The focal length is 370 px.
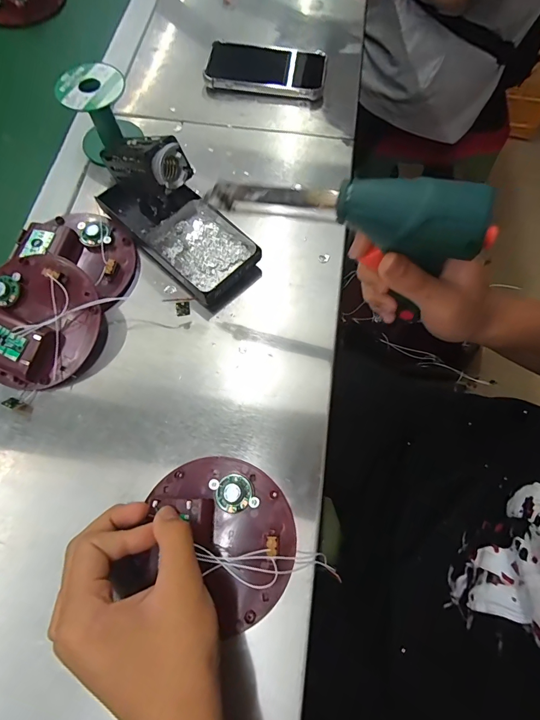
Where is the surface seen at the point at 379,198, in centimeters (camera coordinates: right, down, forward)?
(6.5, -9.7, 22.2)

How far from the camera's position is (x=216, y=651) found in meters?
0.210

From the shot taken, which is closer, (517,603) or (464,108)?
(517,603)

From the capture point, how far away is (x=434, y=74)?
0.666m

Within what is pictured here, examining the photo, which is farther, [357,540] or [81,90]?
[357,540]

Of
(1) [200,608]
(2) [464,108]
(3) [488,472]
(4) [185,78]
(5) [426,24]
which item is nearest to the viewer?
(1) [200,608]

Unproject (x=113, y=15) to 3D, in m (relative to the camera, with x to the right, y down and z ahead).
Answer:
(-0.490, -1.078, 1.156)

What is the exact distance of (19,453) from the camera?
12.13 inches

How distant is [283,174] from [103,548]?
0.429 metres

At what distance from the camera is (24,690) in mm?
254

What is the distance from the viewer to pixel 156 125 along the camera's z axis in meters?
0.453

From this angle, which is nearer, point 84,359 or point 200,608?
point 200,608

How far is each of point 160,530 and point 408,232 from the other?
0.249 m

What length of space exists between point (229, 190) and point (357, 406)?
416 mm

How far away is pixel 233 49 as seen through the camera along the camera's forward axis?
1.555 feet

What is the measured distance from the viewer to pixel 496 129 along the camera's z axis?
0.818m

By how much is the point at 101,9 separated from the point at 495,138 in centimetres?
121.3

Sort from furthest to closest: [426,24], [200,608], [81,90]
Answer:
[426,24]
[81,90]
[200,608]

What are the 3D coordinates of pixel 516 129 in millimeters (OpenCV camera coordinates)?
(956, -892, 1432)

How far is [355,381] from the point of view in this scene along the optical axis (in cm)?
58.7

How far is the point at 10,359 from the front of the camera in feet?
1.024

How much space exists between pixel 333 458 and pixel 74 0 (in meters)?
1.474

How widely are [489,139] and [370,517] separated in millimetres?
862
